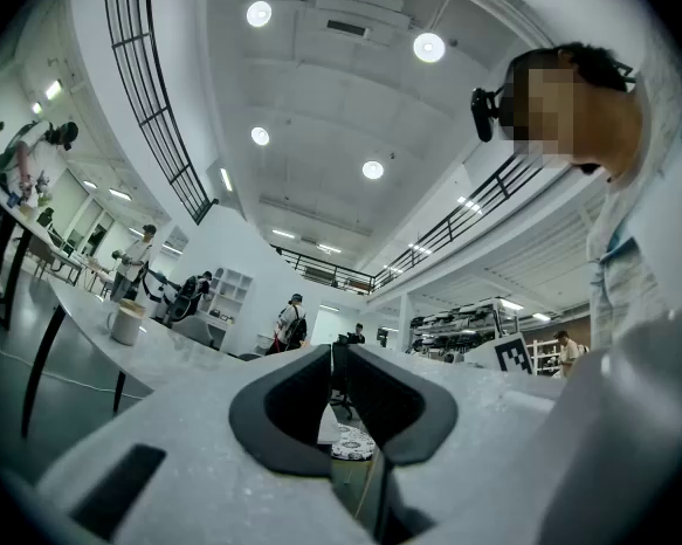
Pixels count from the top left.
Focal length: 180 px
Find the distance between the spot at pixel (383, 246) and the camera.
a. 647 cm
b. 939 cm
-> a
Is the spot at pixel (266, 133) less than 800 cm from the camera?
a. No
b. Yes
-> b
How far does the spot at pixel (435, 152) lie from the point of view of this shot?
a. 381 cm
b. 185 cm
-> a
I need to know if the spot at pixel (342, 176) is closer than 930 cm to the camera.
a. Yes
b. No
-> a
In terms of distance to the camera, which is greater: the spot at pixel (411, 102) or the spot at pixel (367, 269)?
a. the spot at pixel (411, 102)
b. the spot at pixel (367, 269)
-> b
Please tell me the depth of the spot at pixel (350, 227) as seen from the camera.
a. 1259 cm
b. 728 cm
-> b
